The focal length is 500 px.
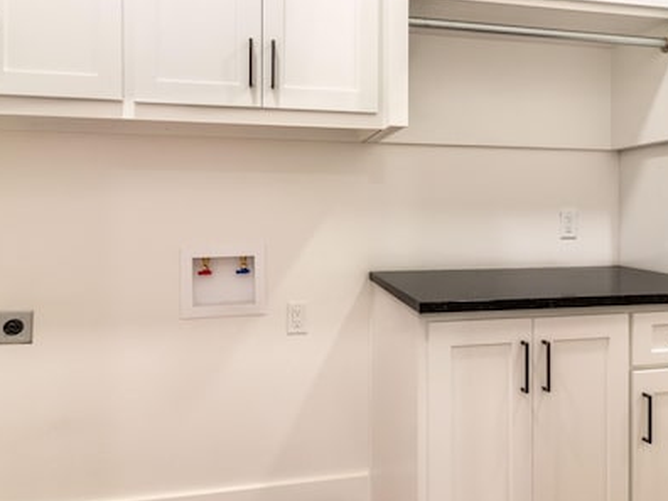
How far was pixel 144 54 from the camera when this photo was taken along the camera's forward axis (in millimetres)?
1431

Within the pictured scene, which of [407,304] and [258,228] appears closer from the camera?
[407,304]

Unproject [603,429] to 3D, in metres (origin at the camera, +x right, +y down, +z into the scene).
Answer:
(0.80, 0.53, 1.46)

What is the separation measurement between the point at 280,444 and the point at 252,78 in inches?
53.0

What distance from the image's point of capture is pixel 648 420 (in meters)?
1.47

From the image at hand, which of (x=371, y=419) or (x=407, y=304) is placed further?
(x=371, y=419)

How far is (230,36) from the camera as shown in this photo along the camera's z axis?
146 centimetres

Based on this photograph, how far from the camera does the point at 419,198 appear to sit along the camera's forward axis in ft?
6.47

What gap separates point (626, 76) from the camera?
192 cm

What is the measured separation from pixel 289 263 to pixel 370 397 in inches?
24.4

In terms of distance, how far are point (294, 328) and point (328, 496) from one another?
0.67 metres

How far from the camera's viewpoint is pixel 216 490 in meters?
1.95

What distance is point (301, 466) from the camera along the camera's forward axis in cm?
199

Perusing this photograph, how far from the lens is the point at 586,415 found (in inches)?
57.3

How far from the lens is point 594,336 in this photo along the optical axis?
143cm

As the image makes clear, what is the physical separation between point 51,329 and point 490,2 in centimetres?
186

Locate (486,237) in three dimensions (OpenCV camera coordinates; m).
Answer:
(0.63, -0.06, 2.01)

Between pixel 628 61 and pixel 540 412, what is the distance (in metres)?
1.44

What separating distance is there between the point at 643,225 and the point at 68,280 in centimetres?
219

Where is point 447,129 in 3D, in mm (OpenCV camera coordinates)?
(458, -487, 1939)
